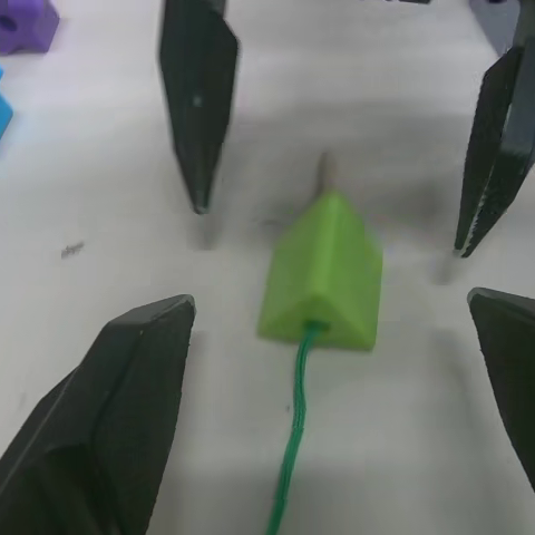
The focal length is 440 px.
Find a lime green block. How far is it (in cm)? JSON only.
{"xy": [327, 264], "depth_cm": 10.3}
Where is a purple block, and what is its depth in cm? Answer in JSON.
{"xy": [19, 25], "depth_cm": 19.5}
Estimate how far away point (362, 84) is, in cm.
18.4
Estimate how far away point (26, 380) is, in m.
0.12
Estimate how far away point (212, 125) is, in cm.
12.1
